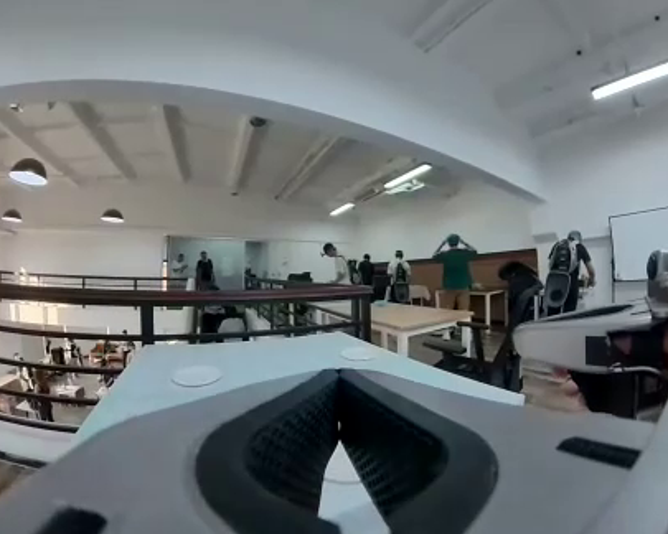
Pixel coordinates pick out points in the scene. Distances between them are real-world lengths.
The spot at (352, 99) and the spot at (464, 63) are 200 centimeters apart.
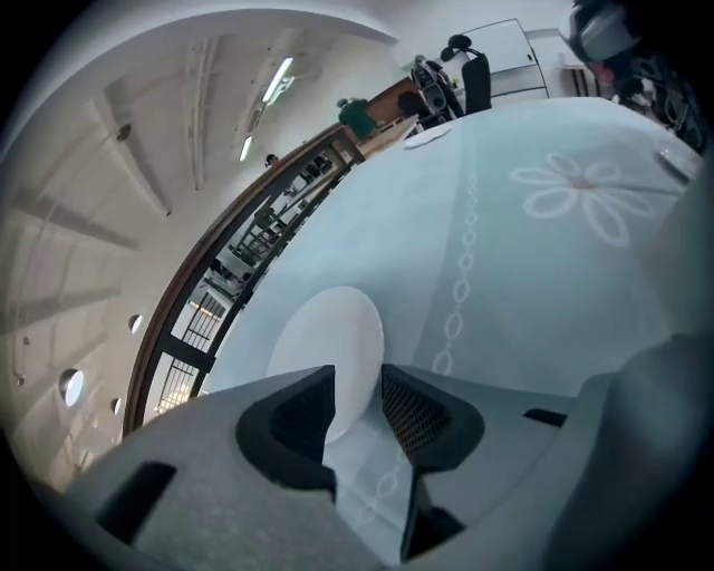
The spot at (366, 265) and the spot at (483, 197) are 16 centimeters apart.
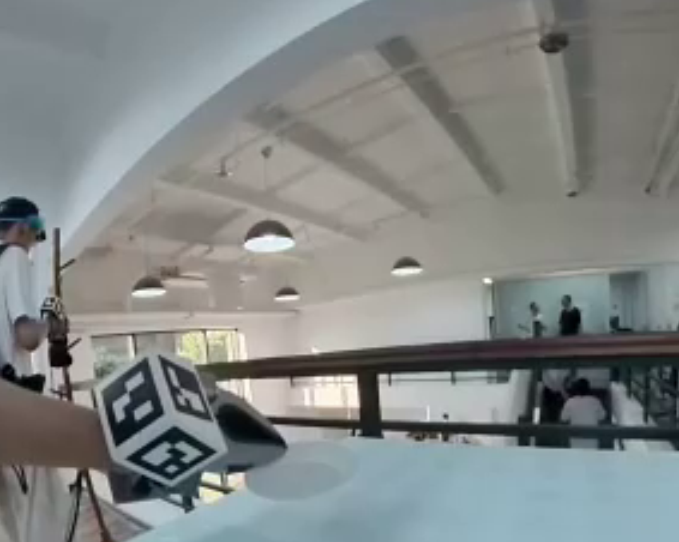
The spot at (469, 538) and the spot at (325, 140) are 508 centimeters apart.
